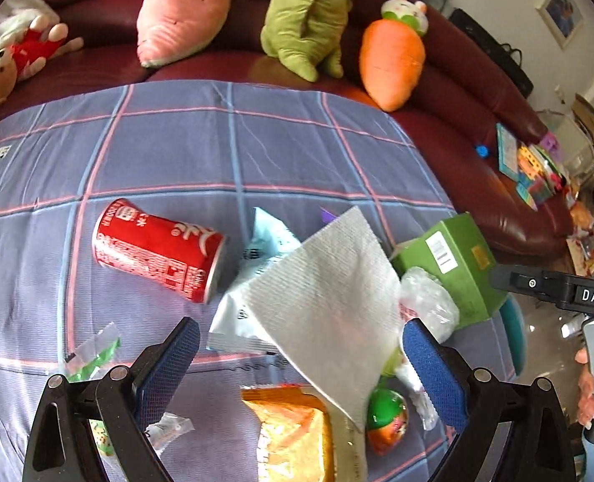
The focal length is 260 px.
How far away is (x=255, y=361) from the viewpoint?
182 millimetres

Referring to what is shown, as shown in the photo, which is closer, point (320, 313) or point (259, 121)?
point (320, 313)

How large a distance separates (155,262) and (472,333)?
371 millimetres

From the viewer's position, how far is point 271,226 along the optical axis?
198 mm

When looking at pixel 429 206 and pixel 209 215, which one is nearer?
pixel 209 215

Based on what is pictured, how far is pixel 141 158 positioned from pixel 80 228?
10.5 centimetres

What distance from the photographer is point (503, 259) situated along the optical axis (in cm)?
93.6

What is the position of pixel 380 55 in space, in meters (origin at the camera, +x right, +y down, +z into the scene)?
(0.260, -0.592, 0.624)

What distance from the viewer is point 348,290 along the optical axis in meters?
0.193

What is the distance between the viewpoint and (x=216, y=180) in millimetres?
257

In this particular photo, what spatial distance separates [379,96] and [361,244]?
0.726m

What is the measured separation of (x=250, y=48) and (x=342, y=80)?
0.994ft

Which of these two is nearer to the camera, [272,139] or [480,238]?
[480,238]

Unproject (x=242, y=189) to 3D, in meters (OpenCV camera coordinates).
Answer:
(-0.057, -0.054, 0.262)

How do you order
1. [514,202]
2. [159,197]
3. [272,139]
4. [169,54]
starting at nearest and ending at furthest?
1. [159,197]
2. [272,139]
3. [169,54]
4. [514,202]

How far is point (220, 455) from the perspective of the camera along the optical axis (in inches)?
5.24

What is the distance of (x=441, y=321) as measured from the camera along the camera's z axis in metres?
0.160

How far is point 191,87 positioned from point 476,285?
45.3 cm

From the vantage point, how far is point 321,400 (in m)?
0.146

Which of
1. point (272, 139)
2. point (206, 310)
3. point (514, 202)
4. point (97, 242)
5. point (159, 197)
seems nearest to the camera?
point (97, 242)

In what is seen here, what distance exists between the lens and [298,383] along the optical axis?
6.78 inches

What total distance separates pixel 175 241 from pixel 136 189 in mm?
122

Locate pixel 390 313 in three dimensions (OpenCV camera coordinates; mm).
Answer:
(81, 63, 206)
